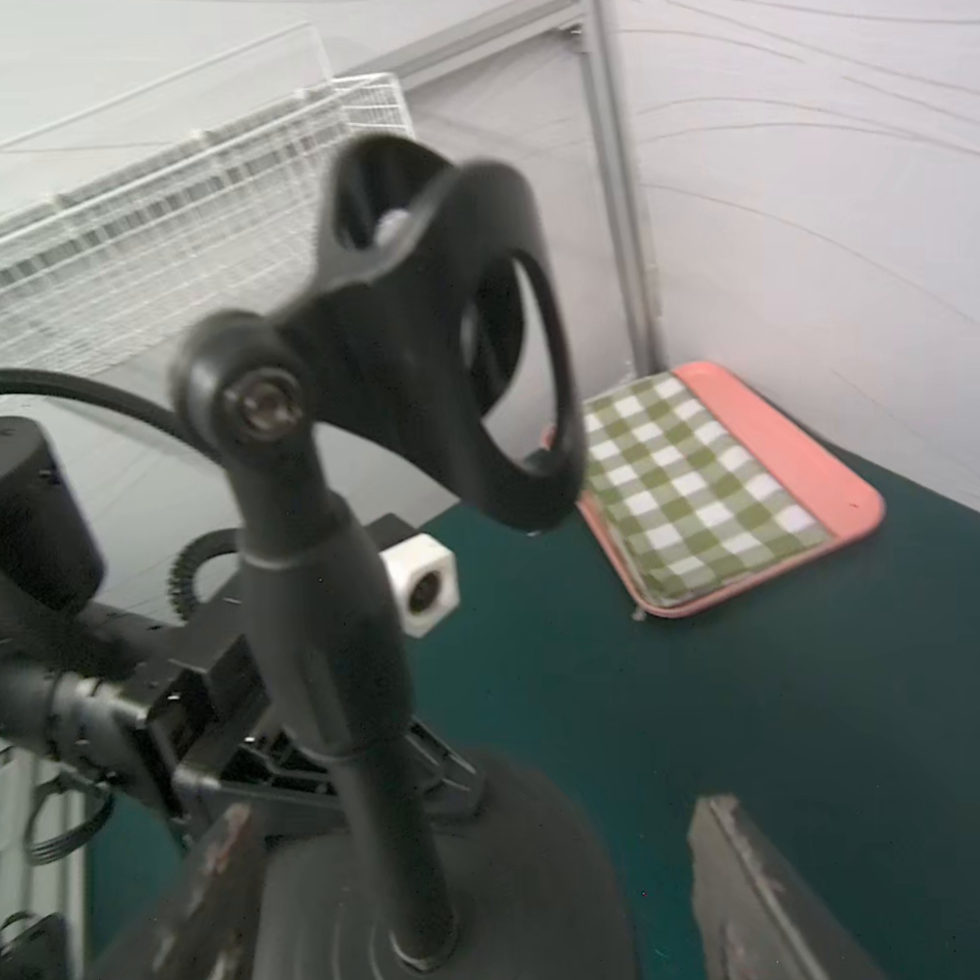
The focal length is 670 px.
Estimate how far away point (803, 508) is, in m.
0.582
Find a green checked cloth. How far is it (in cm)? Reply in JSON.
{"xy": [701, 517], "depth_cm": 61.6}
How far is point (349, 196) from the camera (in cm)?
9.9
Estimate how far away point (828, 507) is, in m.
0.578
